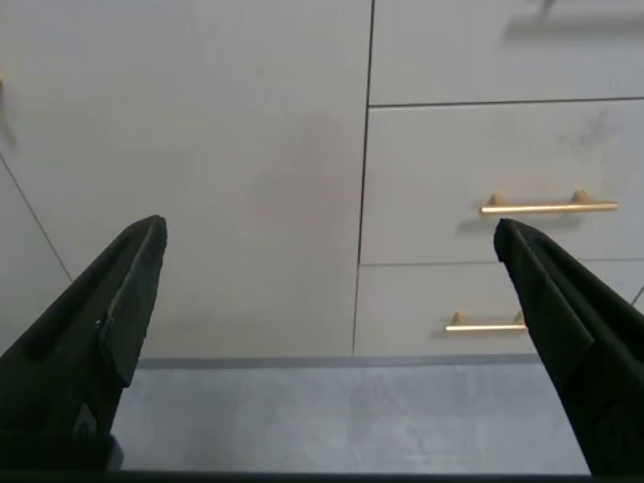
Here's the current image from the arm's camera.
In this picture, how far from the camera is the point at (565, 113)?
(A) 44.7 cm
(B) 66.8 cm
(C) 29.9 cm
A
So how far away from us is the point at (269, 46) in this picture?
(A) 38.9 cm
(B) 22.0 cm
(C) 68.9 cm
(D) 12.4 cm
A
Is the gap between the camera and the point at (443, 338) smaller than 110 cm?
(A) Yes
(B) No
A
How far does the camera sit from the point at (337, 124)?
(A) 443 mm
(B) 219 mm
A
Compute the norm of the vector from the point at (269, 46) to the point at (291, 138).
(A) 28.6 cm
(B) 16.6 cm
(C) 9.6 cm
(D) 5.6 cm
C
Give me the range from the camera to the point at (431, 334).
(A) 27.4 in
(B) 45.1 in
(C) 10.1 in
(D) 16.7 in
A
